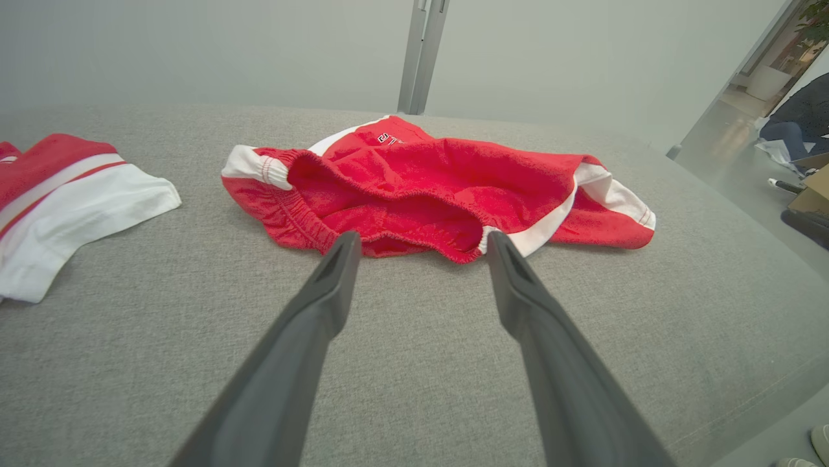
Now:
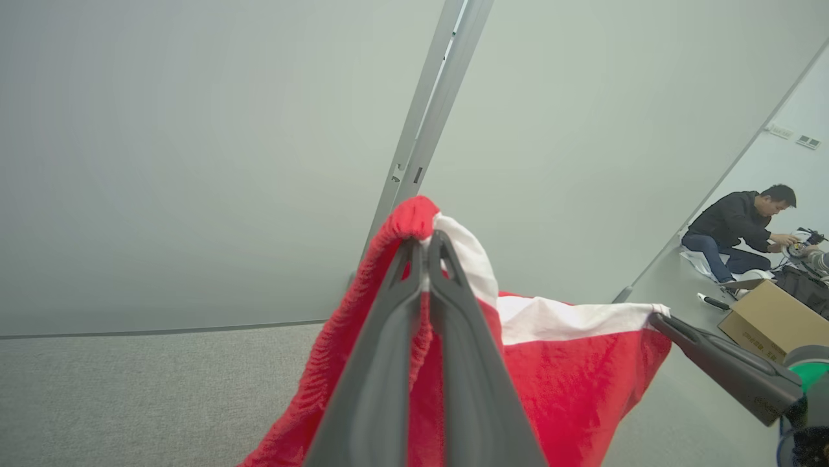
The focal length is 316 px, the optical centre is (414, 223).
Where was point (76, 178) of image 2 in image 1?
[162, 16]
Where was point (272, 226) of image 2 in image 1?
[316, 56]
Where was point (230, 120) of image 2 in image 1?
out of view
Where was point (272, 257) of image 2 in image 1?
[321, 90]
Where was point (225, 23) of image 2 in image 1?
out of view
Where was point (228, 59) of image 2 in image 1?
out of view
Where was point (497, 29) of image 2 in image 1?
out of view
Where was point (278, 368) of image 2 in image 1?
[330, 112]
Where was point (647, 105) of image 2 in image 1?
out of view
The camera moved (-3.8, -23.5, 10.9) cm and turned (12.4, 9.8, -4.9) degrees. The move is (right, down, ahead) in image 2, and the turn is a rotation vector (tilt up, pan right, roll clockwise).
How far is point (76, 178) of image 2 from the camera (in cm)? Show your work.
Match in image 1: (162, 16)
Lens distortion: too large to triangulate
Estimated depth ≈ 42.0 cm
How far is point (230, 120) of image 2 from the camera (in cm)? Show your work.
Match in image 1: out of view, so can't triangulate
Estimated depth ≈ 45.7 cm
